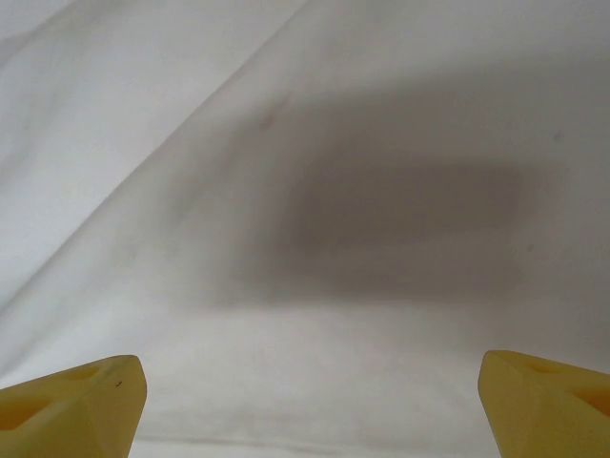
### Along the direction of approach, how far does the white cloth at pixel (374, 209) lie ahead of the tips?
6.3 cm

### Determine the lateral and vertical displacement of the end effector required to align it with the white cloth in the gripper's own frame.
right 2.5 cm, then up 1.8 cm

